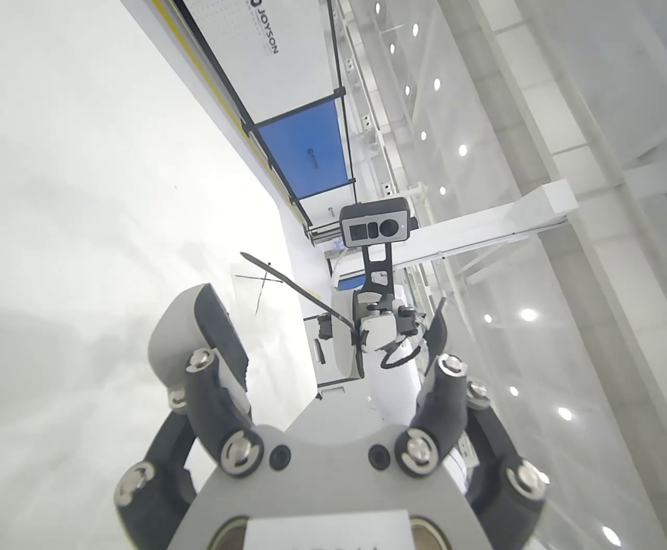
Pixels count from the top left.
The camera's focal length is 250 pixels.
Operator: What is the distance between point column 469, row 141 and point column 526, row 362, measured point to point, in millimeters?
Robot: I get 3566 mm.
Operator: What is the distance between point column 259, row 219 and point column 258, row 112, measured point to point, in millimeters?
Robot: I get 2245 mm.
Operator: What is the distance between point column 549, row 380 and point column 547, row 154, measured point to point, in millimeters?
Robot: I get 2981 mm.
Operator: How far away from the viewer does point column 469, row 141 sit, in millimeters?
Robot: Point column 469, row 141 sits about 3669 mm away.
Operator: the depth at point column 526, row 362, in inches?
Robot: About 142.5 in.
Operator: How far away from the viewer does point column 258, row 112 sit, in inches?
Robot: Maybe 85.2 in.
